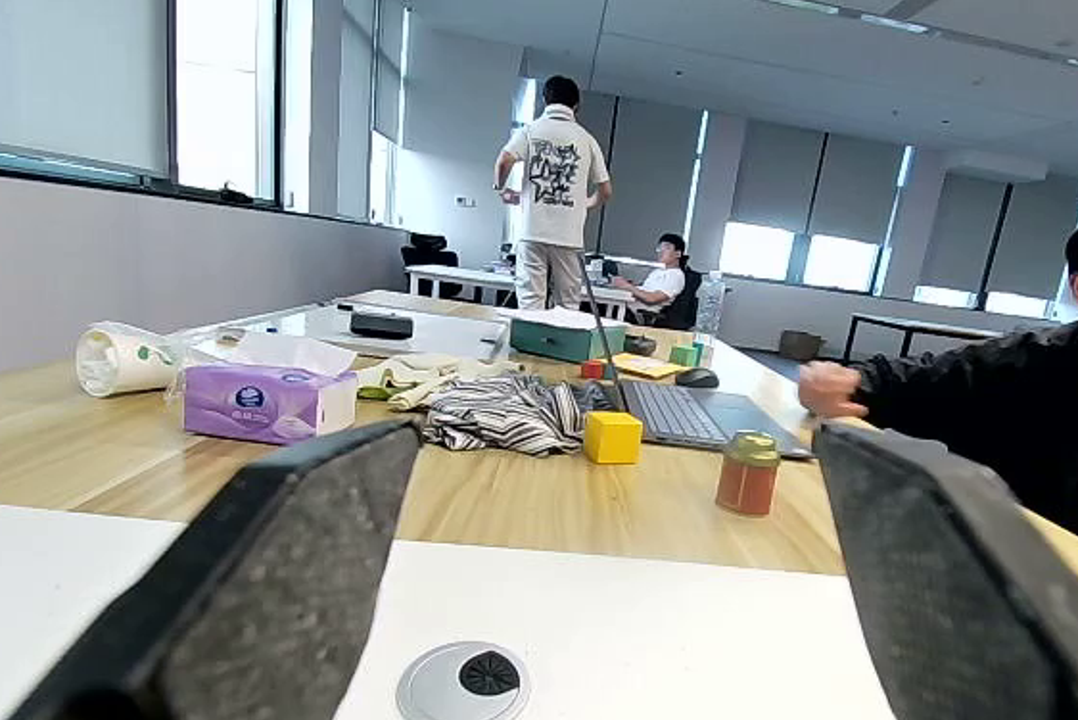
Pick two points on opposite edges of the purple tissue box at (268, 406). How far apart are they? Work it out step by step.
Actual size ≈ 6.9 cm
Edges: (266, 442), (272, 367)
Apparent size = √((272 - 266)² + (442 - 367)²) = 75 px
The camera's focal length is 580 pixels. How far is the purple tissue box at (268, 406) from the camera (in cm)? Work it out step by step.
Depth = focal length × actual size / apparent size = 580 × 6.9 / 75 = 53.4 cm
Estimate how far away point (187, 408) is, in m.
0.526
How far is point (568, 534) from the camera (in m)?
0.450
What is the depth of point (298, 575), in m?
0.064
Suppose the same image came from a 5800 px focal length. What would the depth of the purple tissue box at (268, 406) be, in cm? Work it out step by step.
Depth = focal length × actual size / apparent size = 5800 × 6.9 / 75 = 533.6 cm
